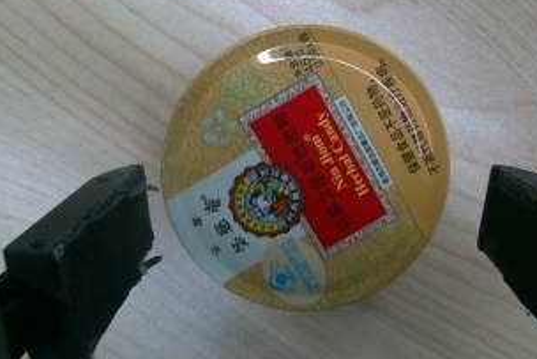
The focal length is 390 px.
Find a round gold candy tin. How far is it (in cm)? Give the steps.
Location: (306, 167)
Endpoints: (163, 167), (449, 167)
Apparent span = 449 - 163 = 286 px
True span ≈ 6.8 cm
Depth = focal length × true span / apparent span = 390 × 6.8 / 286 = 9.3 cm
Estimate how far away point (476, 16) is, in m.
0.111
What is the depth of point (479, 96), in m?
0.114
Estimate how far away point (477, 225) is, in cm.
12.0
